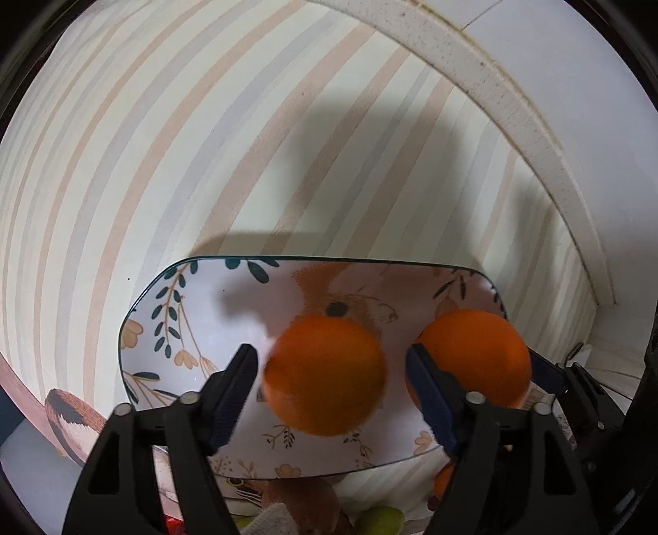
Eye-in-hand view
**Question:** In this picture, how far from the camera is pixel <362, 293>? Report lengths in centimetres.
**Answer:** Maybe 14.6 centimetres.

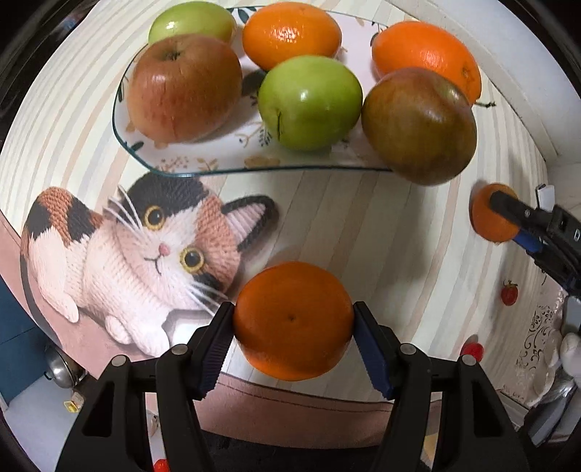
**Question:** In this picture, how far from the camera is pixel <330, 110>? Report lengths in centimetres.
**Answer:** Maybe 8.5 centimetres.

